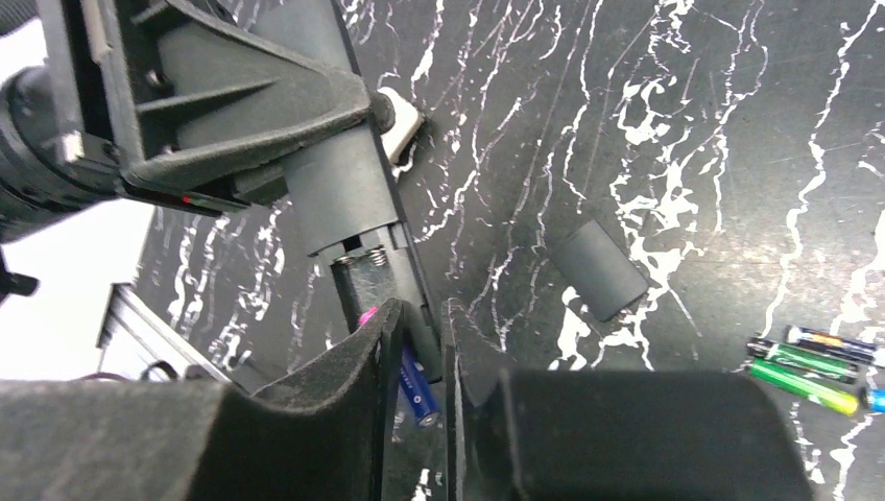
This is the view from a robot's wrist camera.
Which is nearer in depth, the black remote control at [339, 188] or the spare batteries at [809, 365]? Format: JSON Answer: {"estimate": "black remote control"}
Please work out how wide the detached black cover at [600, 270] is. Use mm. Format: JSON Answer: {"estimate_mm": 37}
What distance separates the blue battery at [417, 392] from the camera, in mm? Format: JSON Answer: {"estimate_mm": 139}
